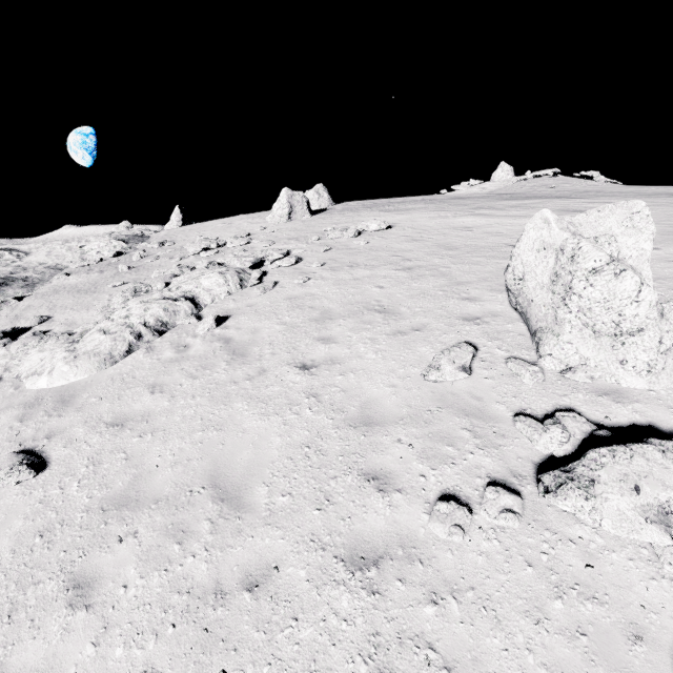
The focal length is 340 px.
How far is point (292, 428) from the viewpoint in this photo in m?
6.20

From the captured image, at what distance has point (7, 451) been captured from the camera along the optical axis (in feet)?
22.5

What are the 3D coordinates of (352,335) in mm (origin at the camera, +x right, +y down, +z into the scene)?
(417, -13, 8602)

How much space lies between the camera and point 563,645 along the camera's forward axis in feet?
10.8

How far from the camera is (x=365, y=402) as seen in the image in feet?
21.3

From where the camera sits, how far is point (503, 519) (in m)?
4.18

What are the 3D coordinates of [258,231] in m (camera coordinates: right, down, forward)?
(-5.38, -7.19, 23.11)

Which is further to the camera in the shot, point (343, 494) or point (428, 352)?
point (428, 352)

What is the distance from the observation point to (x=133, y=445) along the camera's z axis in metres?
6.47

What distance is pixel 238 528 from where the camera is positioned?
4.75 meters

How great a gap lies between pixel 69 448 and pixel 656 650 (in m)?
9.02

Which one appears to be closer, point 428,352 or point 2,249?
point 428,352

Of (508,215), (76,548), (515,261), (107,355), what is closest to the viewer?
(76,548)

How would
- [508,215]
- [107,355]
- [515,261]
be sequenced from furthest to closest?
[508,215]
[107,355]
[515,261]

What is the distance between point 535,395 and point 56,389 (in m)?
11.0

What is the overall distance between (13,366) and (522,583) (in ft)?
43.4

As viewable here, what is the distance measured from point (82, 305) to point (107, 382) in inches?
307

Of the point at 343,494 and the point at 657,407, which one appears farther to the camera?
the point at 657,407

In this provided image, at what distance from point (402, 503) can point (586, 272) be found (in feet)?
15.9

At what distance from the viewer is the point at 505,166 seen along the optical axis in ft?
159

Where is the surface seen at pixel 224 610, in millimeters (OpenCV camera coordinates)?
(-1312, 3209, 3941)

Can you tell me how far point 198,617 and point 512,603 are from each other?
3.54 m

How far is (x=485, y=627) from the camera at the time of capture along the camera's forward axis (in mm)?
3475
